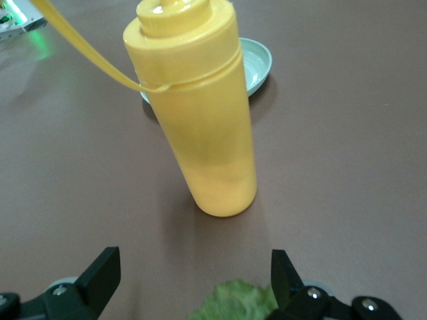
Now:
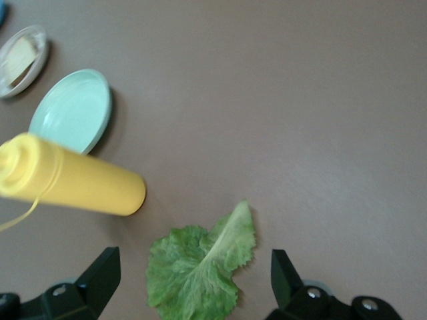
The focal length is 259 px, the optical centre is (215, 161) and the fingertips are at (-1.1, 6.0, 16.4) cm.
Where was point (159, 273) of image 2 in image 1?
out of view
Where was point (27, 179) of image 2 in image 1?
[192, 38]
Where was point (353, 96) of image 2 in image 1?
out of view
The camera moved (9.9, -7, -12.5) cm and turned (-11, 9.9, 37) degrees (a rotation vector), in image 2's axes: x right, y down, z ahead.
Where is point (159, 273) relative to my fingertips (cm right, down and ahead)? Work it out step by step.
Match in image 1: out of view, so can't triangulate
Estimated depth ≈ 31.8 cm
Right of the camera ≈ -6.9 cm
Down from the camera ≈ 13.9 cm
From the fingertips = (right, down, depth) − fingertips = (-6.9, 13.9, 31.8) − (-1.1, 6.0, 16.4) = (-5.8, 7.9, 15.4) cm
Between the fingers? no
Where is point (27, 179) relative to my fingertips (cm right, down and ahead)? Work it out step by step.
Match in image 1: (192, 38)
Lens distortion: small
Without the rotation = (192, 38) rotated by (11, -9.9, -37) degrees = (43, 27)
Parallax in y = 27 − 179 = -152 px
Pixels from centre = 27 − 161 = -134 px
Depth = (focal length × move down − pixels from centre × move ahead) ÷ parallax = (259 × (-7) − (-134) × (-12.5)) ÷ (-152) = (-1813 − 1675) ÷ (-152) = -3488 ÷ (-152) = 22.9 cm
Right of the camera ≈ -16.8 cm
Down from the camera ≈ 1.7 cm
From the fingertips = (right, down, depth) − fingertips = (-16.8, 1.7, 22.9) − (-1.1, 6.0, 16.4) = (-15.7, -4.3, 6.5) cm
Between the fingers? no
